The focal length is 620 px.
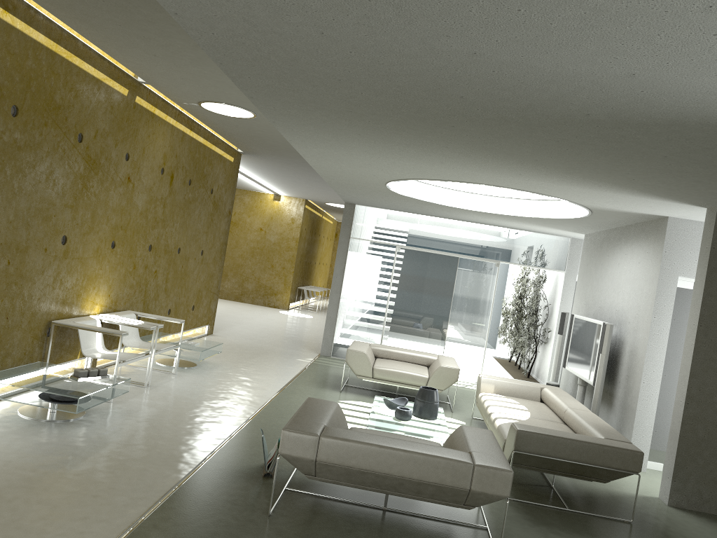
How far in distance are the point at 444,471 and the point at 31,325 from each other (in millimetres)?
4051

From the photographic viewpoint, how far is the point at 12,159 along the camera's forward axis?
16.6 ft

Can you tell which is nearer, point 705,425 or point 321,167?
point 705,425

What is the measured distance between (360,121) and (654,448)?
16.1 feet

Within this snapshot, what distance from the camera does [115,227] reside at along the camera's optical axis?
6973 millimetres

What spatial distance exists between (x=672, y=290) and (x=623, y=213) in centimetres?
97

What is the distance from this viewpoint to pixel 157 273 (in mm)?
8339

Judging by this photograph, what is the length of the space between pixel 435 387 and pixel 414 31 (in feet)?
19.4

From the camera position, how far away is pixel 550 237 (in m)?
10.5

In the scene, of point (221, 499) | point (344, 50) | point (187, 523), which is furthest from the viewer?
point (221, 499)

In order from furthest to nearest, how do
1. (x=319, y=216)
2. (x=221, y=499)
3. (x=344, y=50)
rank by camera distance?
1. (x=319, y=216)
2. (x=221, y=499)
3. (x=344, y=50)

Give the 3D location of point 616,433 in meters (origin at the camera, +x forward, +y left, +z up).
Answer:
(5.39, -2.24, -1.43)

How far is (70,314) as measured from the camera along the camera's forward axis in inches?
249

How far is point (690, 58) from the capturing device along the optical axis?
2468 mm

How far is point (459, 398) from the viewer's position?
29.3ft

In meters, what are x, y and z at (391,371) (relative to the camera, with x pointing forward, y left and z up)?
(7.99, -0.42, -1.32)

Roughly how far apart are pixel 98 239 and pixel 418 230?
18.4ft

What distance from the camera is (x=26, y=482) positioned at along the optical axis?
3888mm

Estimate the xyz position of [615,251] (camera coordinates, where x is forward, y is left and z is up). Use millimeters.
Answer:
(8099, -3347, 233)

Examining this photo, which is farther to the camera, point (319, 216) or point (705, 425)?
point (319, 216)

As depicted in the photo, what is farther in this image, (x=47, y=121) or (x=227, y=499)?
(x=47, y=121)

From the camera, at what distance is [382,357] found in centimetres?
876

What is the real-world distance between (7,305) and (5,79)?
186 centimetres
